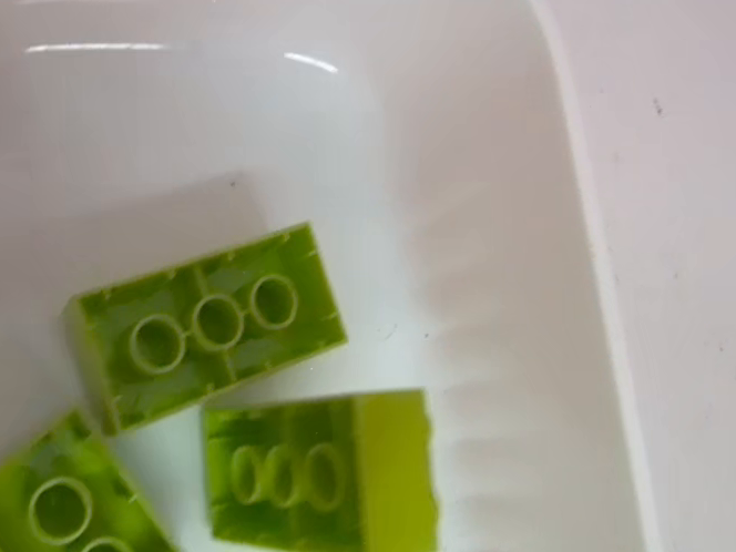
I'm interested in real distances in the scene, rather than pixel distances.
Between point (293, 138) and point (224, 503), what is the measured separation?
100 mm

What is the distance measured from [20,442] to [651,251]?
0.232 m

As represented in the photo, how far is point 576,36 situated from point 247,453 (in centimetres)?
20.3

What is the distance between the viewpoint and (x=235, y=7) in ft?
0.663

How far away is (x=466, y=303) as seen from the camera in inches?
8.82

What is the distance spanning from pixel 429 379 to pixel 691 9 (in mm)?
201

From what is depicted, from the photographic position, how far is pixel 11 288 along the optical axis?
17.5 centimetres

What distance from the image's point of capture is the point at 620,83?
0.304m

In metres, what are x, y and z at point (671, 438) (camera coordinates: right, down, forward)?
(0.108, 0.057, 0.284)

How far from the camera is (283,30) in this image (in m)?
0.215

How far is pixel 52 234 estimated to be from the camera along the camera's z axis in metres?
0.182

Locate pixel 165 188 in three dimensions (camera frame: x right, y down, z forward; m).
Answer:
(-0.056, -0.022, 0.200)

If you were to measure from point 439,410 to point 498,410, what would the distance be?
20 mm

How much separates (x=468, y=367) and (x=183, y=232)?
0.300 feet

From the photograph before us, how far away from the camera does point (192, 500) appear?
188mm

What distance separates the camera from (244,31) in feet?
0.691

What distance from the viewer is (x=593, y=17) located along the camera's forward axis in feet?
0.998

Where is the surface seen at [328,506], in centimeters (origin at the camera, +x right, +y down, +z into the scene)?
(-0.9, 4.6, 15.7)
